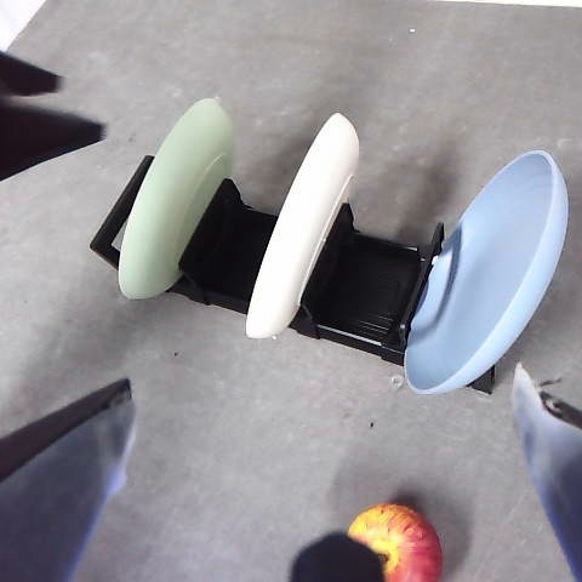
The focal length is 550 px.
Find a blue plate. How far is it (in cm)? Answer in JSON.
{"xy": [494, 269], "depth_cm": 42.2}
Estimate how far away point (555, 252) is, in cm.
32.9
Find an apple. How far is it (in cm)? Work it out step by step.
Position in the image: (405, 540)
Opposite edges: (382, 560), (428, 523)
Apparent size = √((428 − 382)² + (560 − 523)²) = 59 px
Physical size ≈ 4.1 cm
Distance = focal length × physical size / apparent size = 550 × 4.1 / 59 = 38.2 cm
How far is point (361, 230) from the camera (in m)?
0.568
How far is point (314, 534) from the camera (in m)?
0.449
